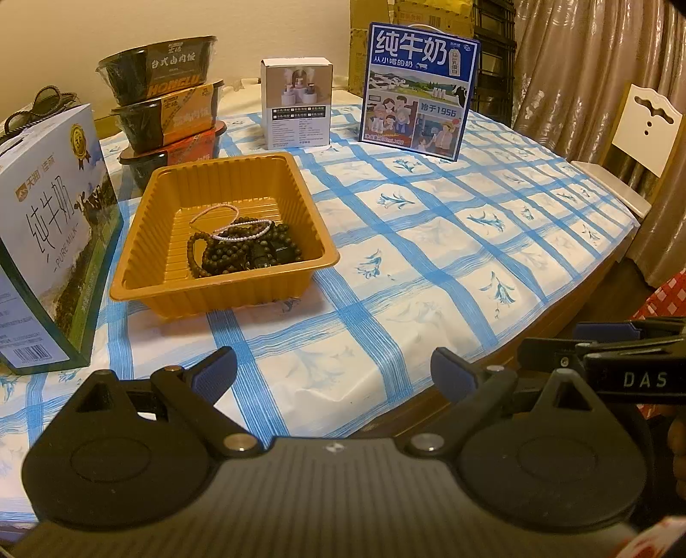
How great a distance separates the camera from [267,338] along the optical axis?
0.936ft

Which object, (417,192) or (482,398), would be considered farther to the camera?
(417,192)

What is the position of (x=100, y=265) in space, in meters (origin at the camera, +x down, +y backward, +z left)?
(-0.008, -0.317, 0.288)

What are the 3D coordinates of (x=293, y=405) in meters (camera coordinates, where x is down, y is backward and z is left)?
(0.105, -0.236, 0.032)

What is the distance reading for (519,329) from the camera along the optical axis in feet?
1.032

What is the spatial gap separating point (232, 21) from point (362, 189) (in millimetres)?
1102

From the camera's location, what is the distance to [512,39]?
136.0 cm

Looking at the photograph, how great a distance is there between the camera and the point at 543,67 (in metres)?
1.283

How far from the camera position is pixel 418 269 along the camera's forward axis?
1.204ft

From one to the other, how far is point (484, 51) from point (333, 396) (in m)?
1.994

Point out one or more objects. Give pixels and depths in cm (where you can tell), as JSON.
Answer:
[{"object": "large pale milk box", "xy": [47, 232]}, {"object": "rectangular amber plastic tray", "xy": [223, 234], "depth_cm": 35.5}, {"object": "table", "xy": [429, 266], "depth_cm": 37.3}, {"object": "glossy blue milk carton", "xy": [422, 90], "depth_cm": 56.8}, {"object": "small white cardboard box", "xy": [297, 103], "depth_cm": 57.1}]

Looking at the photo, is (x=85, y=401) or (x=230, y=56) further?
(x=230, y=56)

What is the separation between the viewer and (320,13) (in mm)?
1081

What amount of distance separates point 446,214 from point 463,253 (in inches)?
3.77

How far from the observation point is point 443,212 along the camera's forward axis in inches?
18.49

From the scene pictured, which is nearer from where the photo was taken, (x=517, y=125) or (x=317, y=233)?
(x=317, y=233)

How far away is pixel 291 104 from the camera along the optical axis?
0.570 m

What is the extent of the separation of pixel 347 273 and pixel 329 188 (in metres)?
0.204
